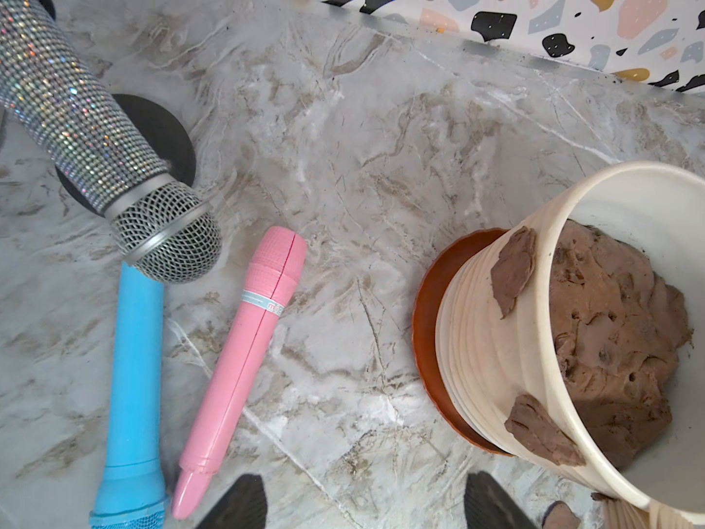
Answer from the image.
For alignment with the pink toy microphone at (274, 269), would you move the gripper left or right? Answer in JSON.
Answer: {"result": "left"}
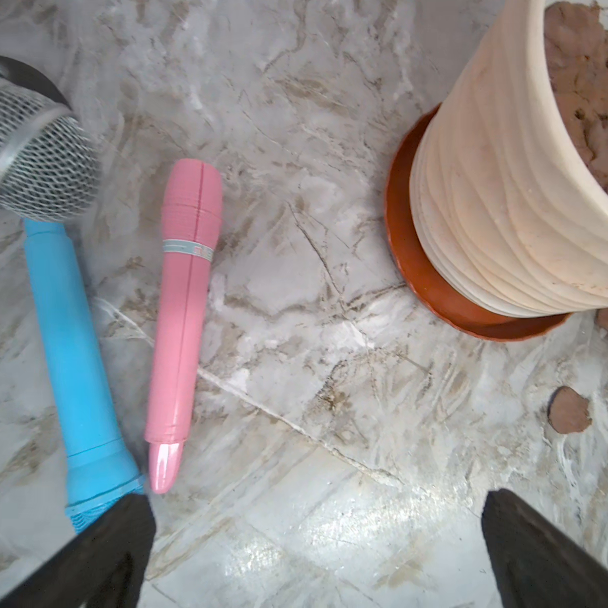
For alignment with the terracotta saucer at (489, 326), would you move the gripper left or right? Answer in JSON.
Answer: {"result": "right"}
